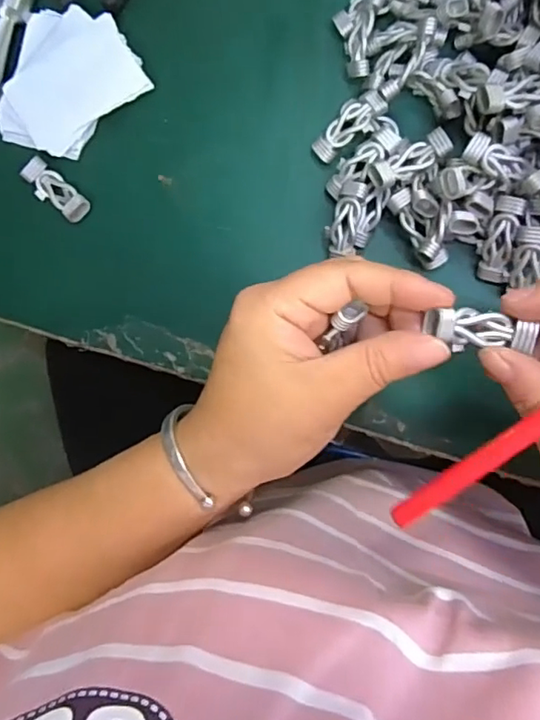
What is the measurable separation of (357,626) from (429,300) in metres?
0.119

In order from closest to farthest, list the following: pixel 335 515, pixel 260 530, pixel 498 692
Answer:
pixel 498 692 → pixel 260 530 → pixel 335 515

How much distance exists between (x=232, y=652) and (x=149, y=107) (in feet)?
0.926

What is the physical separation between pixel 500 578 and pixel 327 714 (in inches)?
5.95

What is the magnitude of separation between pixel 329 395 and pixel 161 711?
4.39 inches

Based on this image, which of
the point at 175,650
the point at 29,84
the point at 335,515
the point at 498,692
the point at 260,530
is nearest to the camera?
the point at 175,650

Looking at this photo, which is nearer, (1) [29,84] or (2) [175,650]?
(2) [175,650]

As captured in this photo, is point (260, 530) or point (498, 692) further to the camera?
point (260, 530)

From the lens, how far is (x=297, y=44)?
1.013 feet

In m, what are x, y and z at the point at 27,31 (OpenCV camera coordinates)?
(-0.147, -0.199, 0.316)

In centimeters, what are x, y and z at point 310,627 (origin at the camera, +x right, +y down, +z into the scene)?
(1.4, 8.9, 19.6)

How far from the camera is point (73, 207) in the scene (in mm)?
315

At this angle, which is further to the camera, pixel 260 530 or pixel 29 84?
pixel 29 84

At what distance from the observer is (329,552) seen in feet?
0.802

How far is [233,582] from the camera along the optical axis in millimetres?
208

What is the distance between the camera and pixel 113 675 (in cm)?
16.7

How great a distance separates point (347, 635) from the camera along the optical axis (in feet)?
0.649

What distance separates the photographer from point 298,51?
1.014ft

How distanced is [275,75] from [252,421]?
21.4 cm

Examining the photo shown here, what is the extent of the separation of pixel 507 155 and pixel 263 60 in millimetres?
150

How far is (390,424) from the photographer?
1.023 feet

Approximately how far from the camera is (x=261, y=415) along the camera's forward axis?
8.43 inches

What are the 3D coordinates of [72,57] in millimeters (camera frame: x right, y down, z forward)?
(-118, -181, 313)
